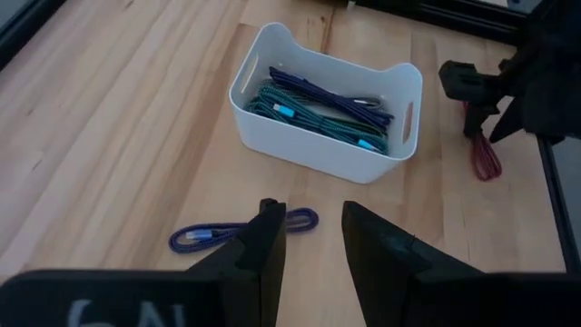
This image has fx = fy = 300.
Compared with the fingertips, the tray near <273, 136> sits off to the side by 3 centimetres to the left.
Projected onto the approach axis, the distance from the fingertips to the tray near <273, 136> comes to 20 centimetres.
